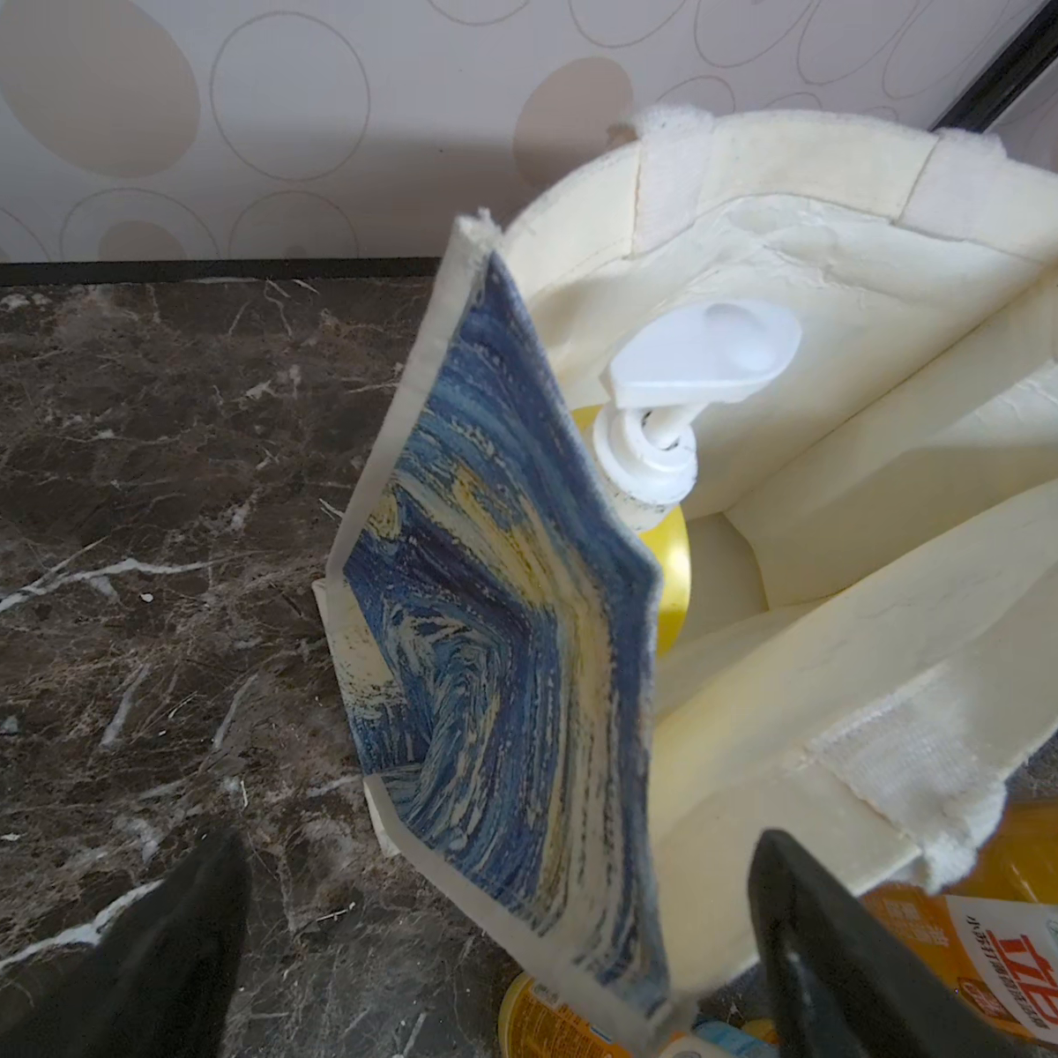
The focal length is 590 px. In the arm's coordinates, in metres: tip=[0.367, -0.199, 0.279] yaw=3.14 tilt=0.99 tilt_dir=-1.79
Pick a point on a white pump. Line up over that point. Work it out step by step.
White pump: at (713, 350)
Where the gripper would land: (349, 862)
Error right in the image ≈ 0.044 m
Error up in the image ≈ 0.094 m
Image right, in the arm's axes = (cos(yaw), sin(yaw)) = (cos(3.14), sin(3.14)) = (-1.000, 0.002)
Image up, in the arm's axes = (-sin(yaw), cos(yaw)) = (-0.002, -1.000)
Move = error right · image right + error up · image up = 0.044 · (-1.000, 0.002) + 0.094 · (-0.002, -1.000) = (-0.044, -0.094) m
Target = tip + move = (0.367, -0.199) + (-0.044, -0.094) = (0.323, -0.293) m
Length of the move = √((-0.044)² + (-0.094)²) = 0.104 m
Already lined up (within 0.02 m)? 0.104 ≥ 0.02, so no
